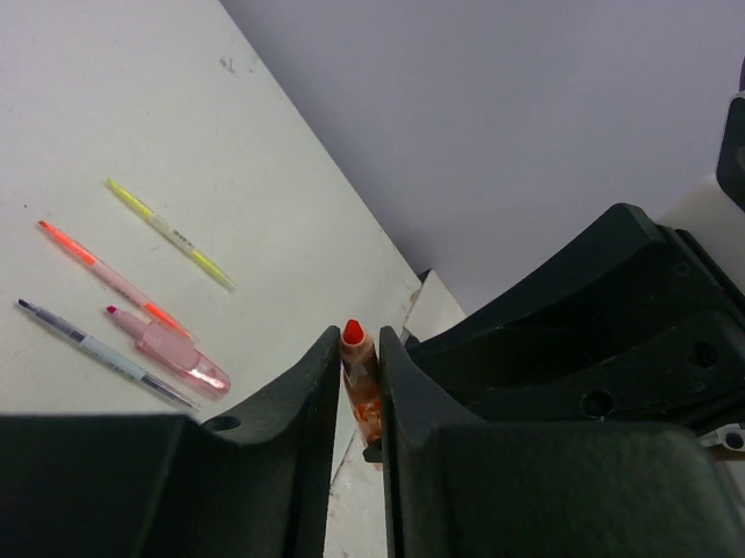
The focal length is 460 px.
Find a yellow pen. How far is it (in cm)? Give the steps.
Position in the image: (179, 241)
Opposite edges: (107, 179), (234, 287)
Size in the image = sqrt((234 - 107)^2 + (287 - 179)^2) = 167 px
Physical size: about 14.3 cm
Depth = focal length * physical size / size in the image = 460 * 14.3 / 167 = 39.4 cm
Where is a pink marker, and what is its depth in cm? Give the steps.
Position in the image: (158, 342)
Opposite edges: (109, 306), (228, 388)
Size in the image = sqrt((228 - 109)^2 + (388 - 306)^2) = 145 px
Physical size: about 11.4 cm
Depth = focal length * physical size / size in the image = 460 * 11.4 / 145 = 36.2 cm
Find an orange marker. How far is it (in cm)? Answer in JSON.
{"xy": [94, 264], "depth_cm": 34.2}
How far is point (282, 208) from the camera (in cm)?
57.1
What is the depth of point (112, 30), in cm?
47.3
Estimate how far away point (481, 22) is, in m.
0.631
